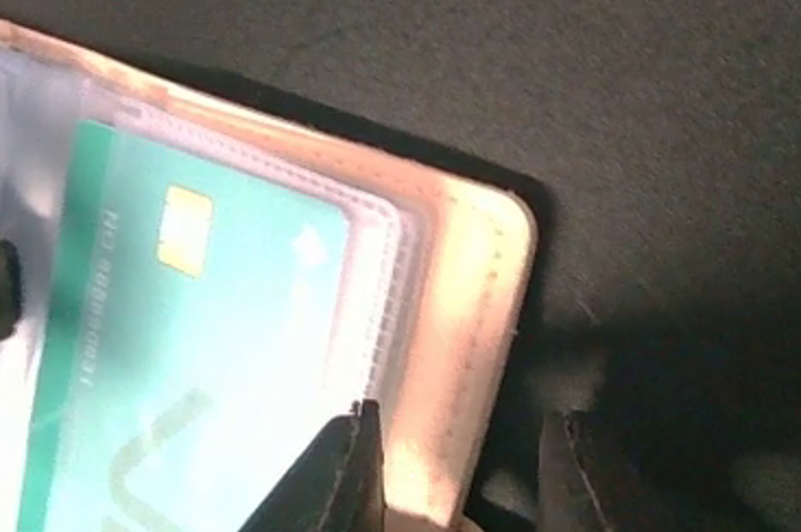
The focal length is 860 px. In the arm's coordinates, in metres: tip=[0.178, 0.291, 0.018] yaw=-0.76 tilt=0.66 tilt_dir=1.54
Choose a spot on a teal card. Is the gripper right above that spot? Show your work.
Teal card: at (199, 269)
Spot straight below the gripper: (479, 447)
Error right in the picture ~ -0.039 m
Error up in the picture ~ 0.019 m
Picture right, in the arm's axes = (cos(yaw), sin(yaw)) = (cos(-0.76), sin(-0.76)) = (0.725, -0.689)
Picture up, in the arm's axes = (-sin(yaw), cos(yaw)) = (0.689, 0.725)
Move = error right * picture right + error up * picture up = -0.039 * (0.725, -0.689) + 0.019 * (0.689, 0.725) = (-0.015, 0.041) m
Goal = tip + move = (0.178, 0.291) + (-0.015, 0.041) = (0.163, 0.332) m
Distance to move = sqrt((-0.015)**2 + 0.041**2) = 0.044 m
Lined up (within 0.02 m)? 0.044 >= 0.02, so no
